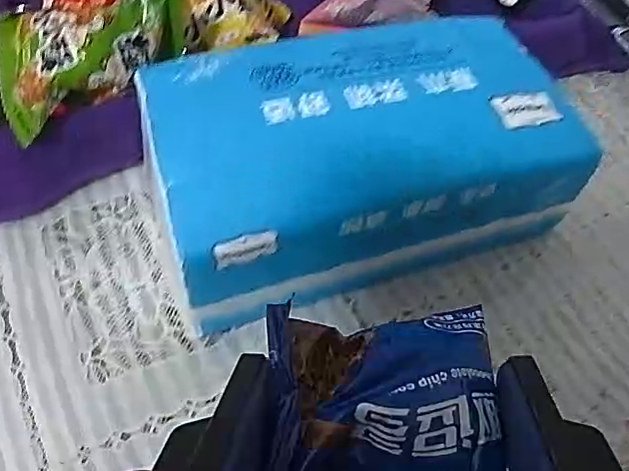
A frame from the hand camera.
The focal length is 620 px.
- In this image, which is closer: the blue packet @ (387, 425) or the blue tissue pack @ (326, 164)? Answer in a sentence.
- Of the blue packet @ (387, 425) and the blue tissue pack @ (326, 164), the camera is closer to the blue packet.
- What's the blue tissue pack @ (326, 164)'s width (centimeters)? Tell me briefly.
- In reality, the blue tissue pack @ (326, 164) is 9 centimeters wide.
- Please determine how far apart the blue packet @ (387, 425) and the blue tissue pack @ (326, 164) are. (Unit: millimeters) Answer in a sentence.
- Measured in 3D, the distance from the blue packet @ (387, 425) to the blue tissue pack @ (326, 164) is 99 millimeters.
